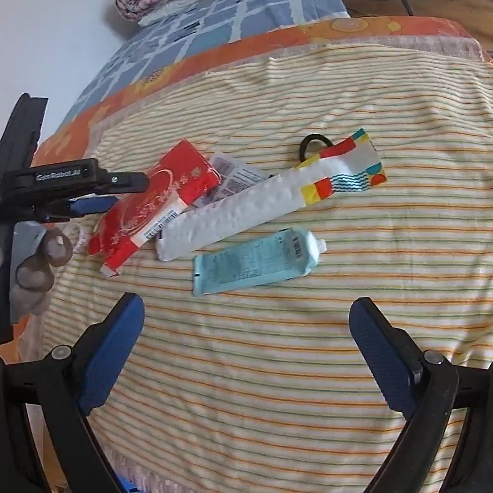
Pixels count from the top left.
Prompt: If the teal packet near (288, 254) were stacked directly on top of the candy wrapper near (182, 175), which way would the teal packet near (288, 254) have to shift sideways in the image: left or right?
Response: Left

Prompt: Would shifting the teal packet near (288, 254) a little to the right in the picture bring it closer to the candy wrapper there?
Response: No

